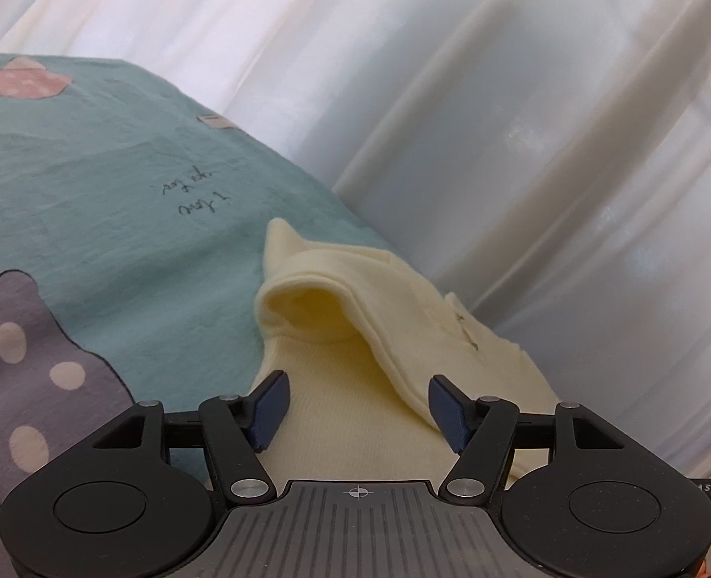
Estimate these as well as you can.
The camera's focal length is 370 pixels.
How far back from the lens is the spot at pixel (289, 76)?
41.5 centimetres
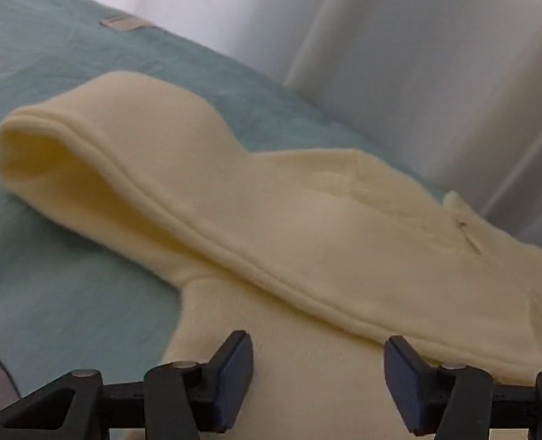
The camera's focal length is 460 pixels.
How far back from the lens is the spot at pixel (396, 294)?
20.8 centimetres
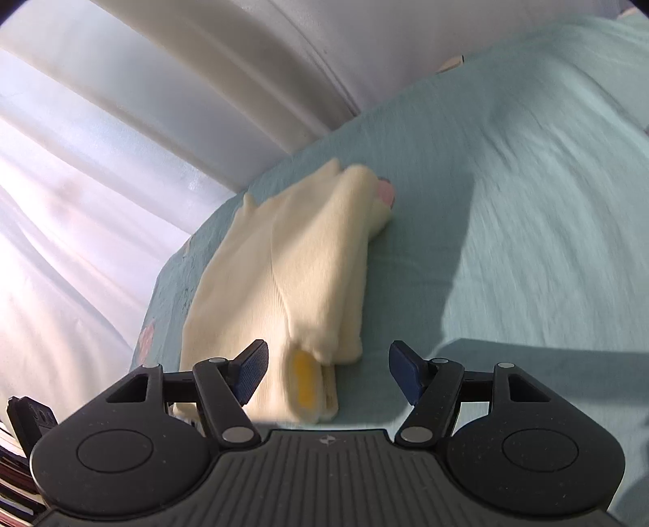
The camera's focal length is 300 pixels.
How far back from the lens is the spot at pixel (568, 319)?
10.9 centimetres
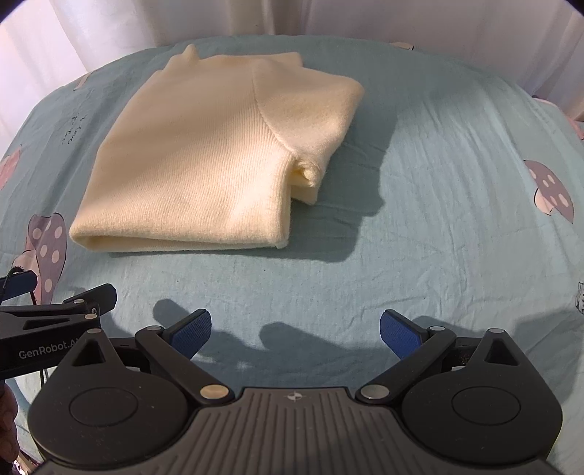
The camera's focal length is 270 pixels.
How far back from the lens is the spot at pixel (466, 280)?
18.8 centimetres
